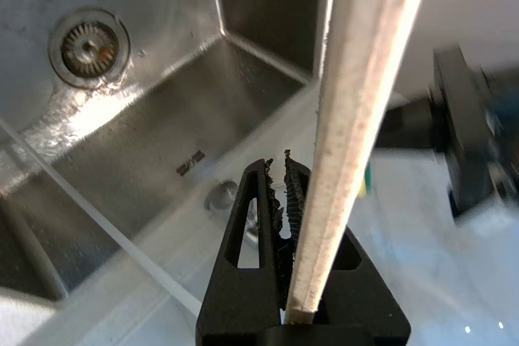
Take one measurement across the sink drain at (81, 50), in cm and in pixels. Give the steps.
True size ~ 11.2 cm
Endpoints: (50, 62), (127, 34)
Apparent size = sqrt((127 - 50)**2 + (62 - 34)**2) = 82 px
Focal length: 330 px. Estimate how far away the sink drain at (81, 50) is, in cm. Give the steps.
Distance = focal length * true size / apparent size = 330 * 11.2 / 82 = 45.1 cm
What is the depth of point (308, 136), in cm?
61.7
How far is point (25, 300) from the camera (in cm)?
35.5
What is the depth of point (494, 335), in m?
0.45
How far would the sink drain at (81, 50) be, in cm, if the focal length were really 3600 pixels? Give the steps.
Distance = focal length * true size / apparent size = 3600 * 11.2 / 82 = 491.7 cm
